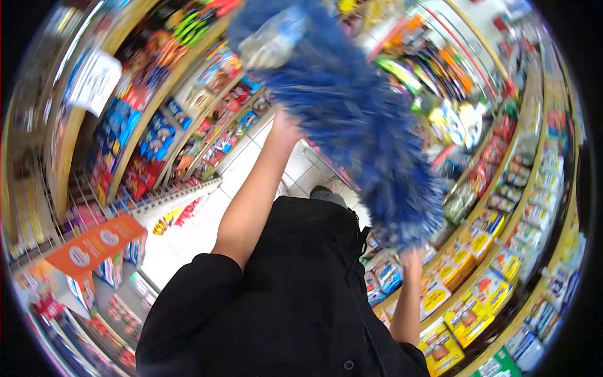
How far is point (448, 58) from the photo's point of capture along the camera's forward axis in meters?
0.318

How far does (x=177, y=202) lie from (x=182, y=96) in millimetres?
456

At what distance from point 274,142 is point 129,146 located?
41.1cm

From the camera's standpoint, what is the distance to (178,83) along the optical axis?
57.7cm

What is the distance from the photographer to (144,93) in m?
0.313

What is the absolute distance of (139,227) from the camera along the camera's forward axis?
389 millimetres

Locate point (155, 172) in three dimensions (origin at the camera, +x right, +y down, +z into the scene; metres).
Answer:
(-0.505, -0.060, 0.571)

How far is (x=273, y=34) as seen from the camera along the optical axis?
0.127 metres

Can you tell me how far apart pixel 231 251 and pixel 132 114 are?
41.6 centimetres

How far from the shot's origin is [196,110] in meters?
0.555

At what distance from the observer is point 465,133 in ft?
1.186

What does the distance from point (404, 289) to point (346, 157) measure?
1.086ft

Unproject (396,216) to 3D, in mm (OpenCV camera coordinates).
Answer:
(146, 41, 251)

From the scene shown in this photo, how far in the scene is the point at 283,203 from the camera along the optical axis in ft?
1.414

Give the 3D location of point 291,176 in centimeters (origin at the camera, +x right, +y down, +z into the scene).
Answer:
(-2.2, -7.9, 125.3)

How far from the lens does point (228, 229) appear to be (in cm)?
31.2
